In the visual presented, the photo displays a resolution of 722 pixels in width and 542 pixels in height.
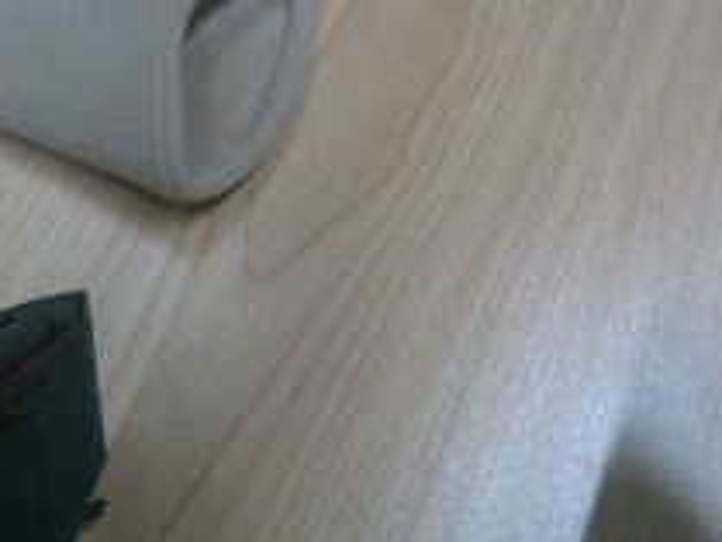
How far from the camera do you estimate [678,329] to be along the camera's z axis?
4.71 inches

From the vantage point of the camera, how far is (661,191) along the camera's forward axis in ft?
0.434

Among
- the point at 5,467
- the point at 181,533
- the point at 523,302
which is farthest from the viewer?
the point at 523,302

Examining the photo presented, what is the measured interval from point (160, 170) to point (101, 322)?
2.4cm

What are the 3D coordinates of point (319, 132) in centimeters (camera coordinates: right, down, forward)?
(-0.7, -2.4, 13.1)

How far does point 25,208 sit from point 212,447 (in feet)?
0.160

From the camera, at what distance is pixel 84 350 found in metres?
0.081

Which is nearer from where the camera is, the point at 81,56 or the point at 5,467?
the point at 5,467

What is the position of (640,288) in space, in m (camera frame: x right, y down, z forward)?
(0.046, 0.003, 0.123)

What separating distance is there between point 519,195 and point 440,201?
1.4 centimetres

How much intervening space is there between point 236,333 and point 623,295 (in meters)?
0.062

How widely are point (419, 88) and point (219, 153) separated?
0.039 metres

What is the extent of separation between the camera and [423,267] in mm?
120

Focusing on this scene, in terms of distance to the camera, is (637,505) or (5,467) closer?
(5,467)

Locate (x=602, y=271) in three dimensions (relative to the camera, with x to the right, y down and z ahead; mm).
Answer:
(40, 0, 123)

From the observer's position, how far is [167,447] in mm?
103

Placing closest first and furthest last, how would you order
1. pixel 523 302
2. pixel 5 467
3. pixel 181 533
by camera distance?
pixel 5 467 → pixel 181 533 → pixel 523 302

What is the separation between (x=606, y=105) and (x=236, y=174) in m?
0.070

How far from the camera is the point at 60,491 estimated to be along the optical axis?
3.04 inches

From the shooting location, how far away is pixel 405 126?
5.25 inches

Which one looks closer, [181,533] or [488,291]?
[181,533]

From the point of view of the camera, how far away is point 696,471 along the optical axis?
109 millimetres

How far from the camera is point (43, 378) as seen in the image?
7.4 centimetres
